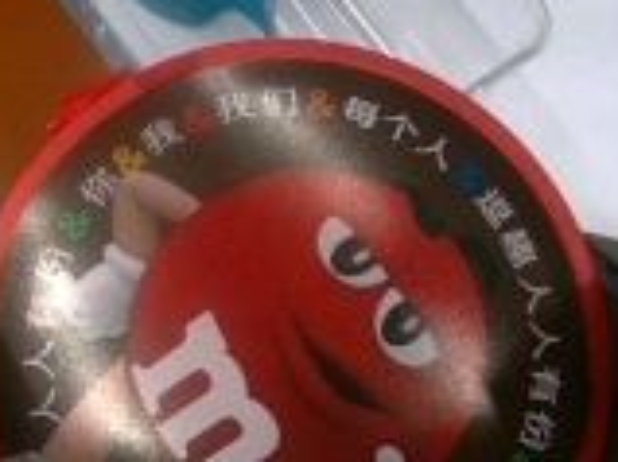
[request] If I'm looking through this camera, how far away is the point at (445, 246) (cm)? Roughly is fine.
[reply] Approximately 9 cm.
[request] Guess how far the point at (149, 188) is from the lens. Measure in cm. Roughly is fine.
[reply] 8 cm.
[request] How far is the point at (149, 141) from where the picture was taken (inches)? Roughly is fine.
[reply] 3 in, roughly.
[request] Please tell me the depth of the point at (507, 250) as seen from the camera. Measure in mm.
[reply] 88 mm.
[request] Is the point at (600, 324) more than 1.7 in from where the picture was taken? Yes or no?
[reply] Yes.
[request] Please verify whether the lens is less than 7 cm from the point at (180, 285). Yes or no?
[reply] No.
